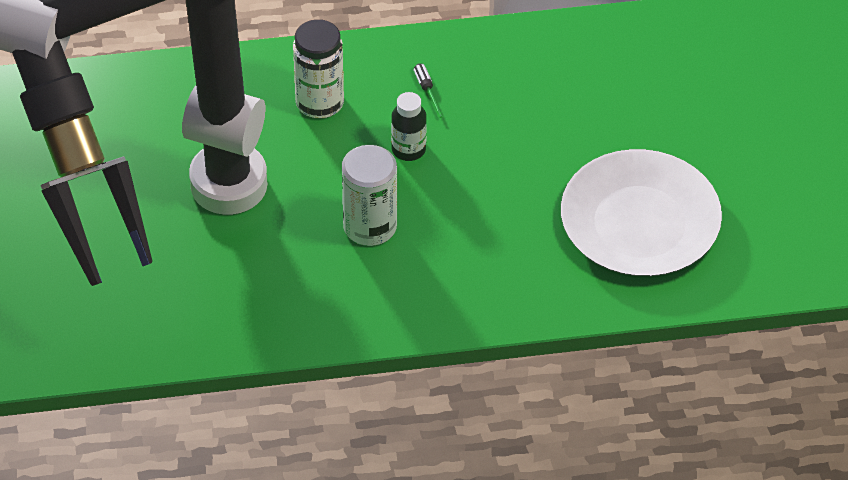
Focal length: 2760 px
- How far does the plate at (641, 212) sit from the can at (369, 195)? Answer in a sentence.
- It's about 0.35 metres.
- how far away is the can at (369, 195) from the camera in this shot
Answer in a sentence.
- Its depth is about 3.30 metres.
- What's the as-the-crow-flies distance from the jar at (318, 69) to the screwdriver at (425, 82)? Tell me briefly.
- Somewhere around 0.17 metres.
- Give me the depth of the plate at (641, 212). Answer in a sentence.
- The plate at (641, 212) sits about 3.41 metres away.
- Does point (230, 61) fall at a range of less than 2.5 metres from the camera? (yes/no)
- No.
